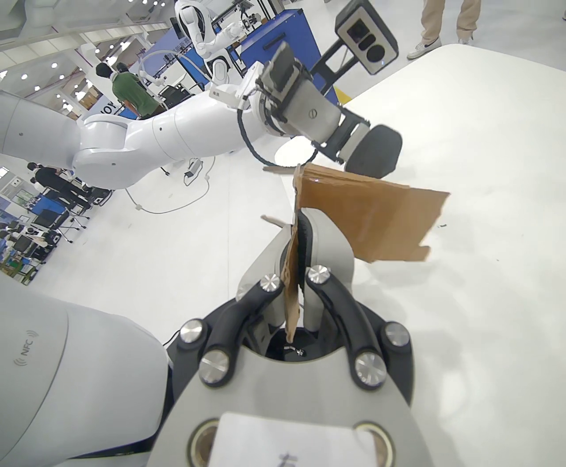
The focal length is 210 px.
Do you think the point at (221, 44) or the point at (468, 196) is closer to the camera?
the point at (468, 196)
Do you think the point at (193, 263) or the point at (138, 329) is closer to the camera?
the point at (138, 329)
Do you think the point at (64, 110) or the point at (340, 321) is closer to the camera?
the point at (340, 321)
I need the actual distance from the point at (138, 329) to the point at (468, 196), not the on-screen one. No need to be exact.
~57 cm
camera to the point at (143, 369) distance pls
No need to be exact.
~30 cm
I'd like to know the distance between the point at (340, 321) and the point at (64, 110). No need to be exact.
~727 cm
